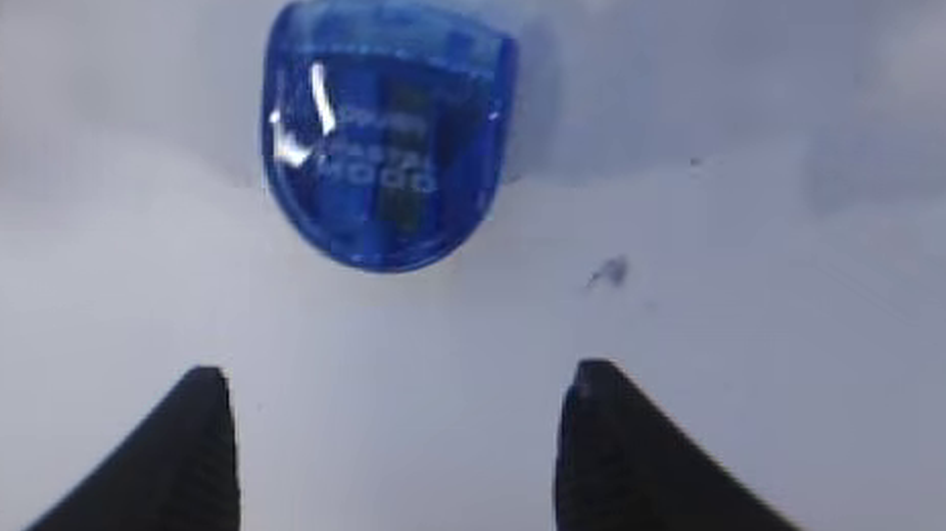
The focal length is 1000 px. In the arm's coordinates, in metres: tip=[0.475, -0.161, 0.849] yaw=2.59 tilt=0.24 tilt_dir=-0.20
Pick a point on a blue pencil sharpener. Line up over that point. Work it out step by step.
Blue pencil sharpener: pixel (389, 97)
Spot straight below the gripper: (434, 249)
Gap right in the image ≈ -0.008 m
Gap up in the image ≈ 0.022 m
Image right, in the arm's axes = (cos(yaw), sin(yaw)) = (cos(2.59), sin(2.59)) = (-0.852, 0.524)
Image up, in the arm's axes = (-sin(yaw), cos(yaw)) = (-0.524, -0.852)
Move = gap right × image right + gap up × image up = -0.008 × (-0.852, 0.524) + 0.022 × (-0.524, -0.852) = (-0.005, -0.023) m
New position = tip + move = (0.475, -0.161) + (-0.005, -0.023) = (0.470, -0.184) m
Length of the move = √((-0.005)² + (-0.023)²) = 0.024 m
Lined up already (within 0.02 m)? 0.024 ≥ 0.02, so no
